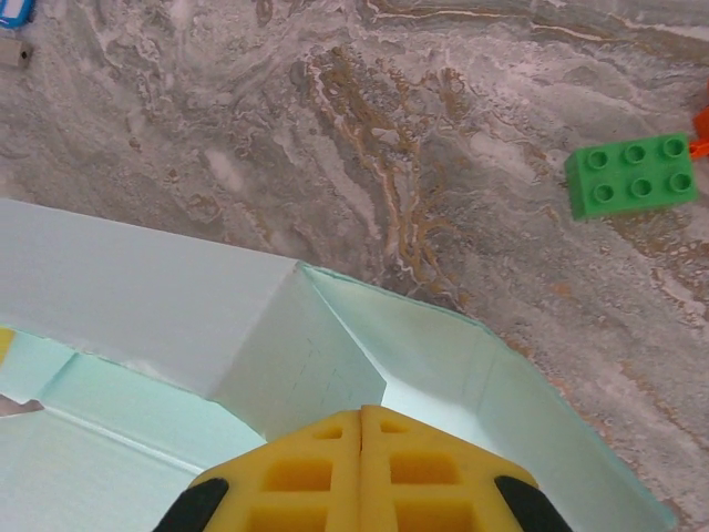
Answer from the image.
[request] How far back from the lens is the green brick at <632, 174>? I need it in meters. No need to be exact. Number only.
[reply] 0.20
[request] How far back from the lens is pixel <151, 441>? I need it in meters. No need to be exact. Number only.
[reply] 0.19
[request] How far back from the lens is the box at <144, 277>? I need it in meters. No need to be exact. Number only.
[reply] 0.10
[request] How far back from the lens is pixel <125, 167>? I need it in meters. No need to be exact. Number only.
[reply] 0.27
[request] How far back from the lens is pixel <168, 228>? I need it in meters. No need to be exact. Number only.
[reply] 0.26
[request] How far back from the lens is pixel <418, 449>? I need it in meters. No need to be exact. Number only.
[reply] 0.07
